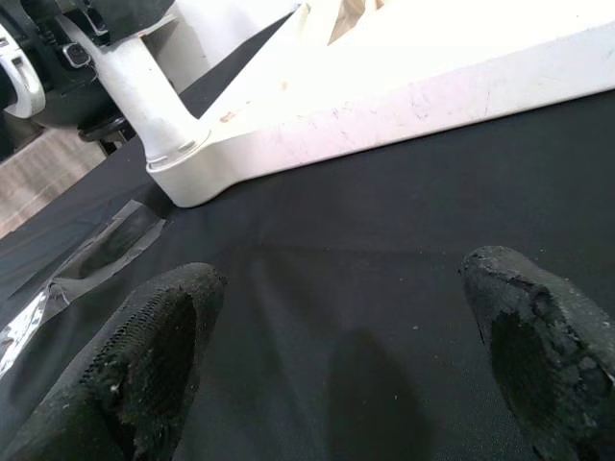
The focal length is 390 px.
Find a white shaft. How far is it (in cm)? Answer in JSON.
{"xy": [131, 76], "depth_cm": 23.5}
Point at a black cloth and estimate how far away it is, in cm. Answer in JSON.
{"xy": [347, 354], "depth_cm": 14.6}
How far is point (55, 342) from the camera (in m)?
0.219
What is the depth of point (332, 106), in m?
0.234
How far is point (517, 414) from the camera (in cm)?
7.7
